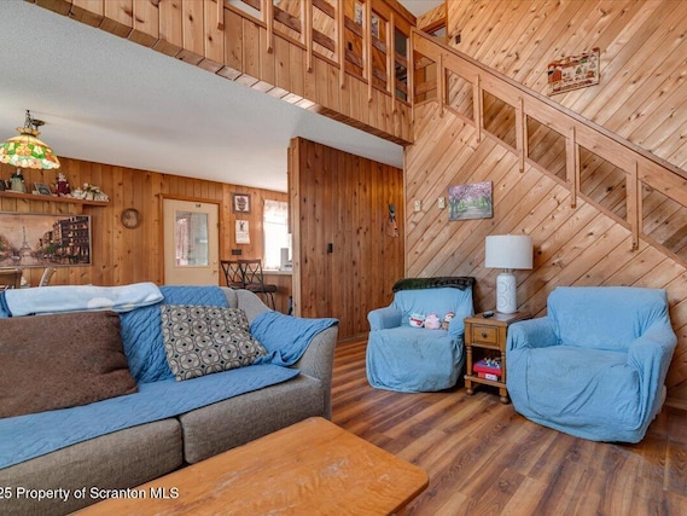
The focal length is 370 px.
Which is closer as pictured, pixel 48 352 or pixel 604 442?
pixel 48 352

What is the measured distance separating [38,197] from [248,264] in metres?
2.61

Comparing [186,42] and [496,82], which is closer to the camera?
[186,42]

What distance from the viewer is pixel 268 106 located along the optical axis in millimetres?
3272

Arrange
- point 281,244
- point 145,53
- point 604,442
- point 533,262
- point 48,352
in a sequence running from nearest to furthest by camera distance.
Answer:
point 48,352, point 604,442, point 145,53, point 533,262, point 281,244

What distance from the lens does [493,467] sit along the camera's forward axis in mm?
1768

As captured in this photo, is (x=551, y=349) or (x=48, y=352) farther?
(x=551, y=349)

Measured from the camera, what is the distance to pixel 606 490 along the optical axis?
5.17ft

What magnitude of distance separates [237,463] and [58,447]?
23.4 inches

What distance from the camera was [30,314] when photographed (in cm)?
171

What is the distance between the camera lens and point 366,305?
4.97 meters

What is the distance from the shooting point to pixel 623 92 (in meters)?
3.28

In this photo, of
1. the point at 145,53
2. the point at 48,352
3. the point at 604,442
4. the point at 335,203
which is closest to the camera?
the point at 48,352

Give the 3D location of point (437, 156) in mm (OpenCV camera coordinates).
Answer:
(942, -1010, 3681)

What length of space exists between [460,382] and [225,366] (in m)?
1.91

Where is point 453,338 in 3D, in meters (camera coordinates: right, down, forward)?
(0.83, 0.61, 2.76)

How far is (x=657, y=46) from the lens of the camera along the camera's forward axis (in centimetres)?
311

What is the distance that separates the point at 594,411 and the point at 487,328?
32.3 inches

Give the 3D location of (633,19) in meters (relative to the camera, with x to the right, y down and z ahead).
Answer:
(2.57, -2.11, 3.23)

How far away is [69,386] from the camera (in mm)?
1504

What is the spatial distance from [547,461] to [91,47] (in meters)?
3.52

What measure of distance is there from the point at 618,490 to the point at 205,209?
6.17m

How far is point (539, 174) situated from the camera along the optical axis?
303 centimetres
